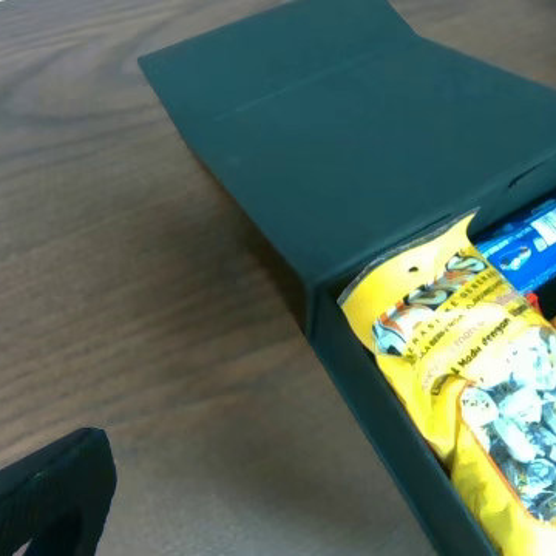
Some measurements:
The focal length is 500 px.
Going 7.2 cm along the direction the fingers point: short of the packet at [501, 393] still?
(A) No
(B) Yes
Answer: (B)
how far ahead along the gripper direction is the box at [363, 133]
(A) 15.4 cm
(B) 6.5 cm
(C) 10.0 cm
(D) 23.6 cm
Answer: (D)
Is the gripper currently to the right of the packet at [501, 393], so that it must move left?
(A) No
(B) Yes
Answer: (A)
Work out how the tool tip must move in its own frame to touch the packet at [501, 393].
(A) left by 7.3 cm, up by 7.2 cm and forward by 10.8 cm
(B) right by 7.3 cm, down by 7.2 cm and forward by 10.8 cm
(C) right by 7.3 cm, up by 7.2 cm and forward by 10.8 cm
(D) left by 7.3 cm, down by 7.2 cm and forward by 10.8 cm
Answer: (B)
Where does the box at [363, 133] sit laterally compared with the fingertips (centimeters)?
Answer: Right by 1.5 cm.
